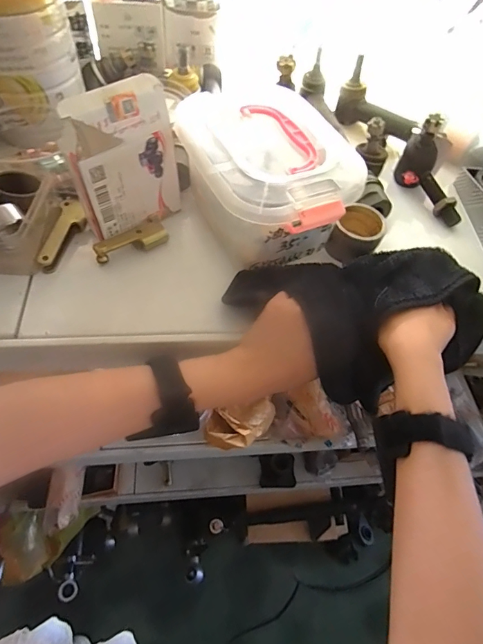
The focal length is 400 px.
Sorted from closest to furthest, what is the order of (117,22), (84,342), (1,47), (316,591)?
1. (84,342)
2. (1,47)
3. (117,22)
4. (316,591)

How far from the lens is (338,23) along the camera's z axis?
1589 millimetres

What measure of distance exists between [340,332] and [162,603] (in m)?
1.059

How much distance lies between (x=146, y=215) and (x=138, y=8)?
0.314 m

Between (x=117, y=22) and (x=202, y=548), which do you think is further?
(x=202, y=548)

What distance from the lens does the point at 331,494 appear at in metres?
1.098

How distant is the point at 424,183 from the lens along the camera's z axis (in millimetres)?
511

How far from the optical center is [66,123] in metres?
0.342

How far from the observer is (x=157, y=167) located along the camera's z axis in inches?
16.44

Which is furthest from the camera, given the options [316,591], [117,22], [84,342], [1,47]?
[316,591]

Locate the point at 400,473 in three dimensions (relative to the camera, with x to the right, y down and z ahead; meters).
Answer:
(0.116, 0.111, 0.290)

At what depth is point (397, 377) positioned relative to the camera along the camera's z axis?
0.336 metres

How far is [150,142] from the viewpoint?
0.395 metres

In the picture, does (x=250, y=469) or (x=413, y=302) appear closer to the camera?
(x=413, y=302)

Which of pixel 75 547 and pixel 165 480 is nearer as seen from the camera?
pixel 165 480

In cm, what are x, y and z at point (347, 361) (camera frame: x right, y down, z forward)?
(10.1, 3.8, 38.2)

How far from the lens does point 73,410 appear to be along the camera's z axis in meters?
0.292

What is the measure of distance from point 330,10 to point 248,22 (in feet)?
1.079

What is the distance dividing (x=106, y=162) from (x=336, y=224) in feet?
0.785

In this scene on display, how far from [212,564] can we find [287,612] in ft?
0.841

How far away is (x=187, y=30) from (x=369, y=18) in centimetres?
128.8

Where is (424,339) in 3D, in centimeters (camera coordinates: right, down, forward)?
(16.1, 1.6, 34.9)

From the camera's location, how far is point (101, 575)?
1.098 meters
